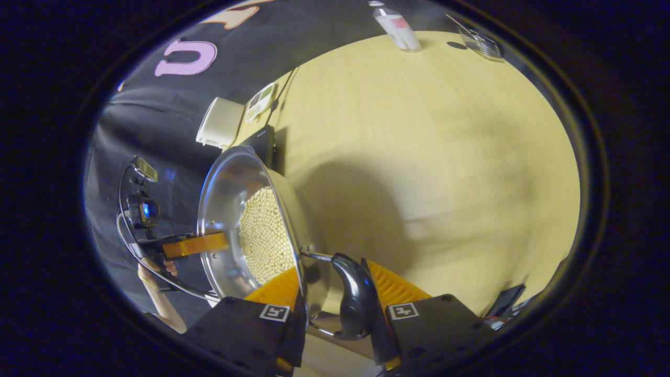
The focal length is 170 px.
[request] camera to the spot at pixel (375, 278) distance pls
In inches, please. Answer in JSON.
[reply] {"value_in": 3.8}
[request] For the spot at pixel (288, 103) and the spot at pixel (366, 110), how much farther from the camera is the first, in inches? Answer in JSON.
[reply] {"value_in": 3.1}
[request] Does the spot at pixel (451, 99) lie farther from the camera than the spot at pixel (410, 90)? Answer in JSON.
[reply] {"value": false}
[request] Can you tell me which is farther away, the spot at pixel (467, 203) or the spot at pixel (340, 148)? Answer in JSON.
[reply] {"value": "spot at pixel (340, 148)"}
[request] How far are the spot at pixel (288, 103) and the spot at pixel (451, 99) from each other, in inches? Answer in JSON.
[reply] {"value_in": 9.5}
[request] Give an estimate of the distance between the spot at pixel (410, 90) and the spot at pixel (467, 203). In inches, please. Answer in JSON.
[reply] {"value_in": 5.4}
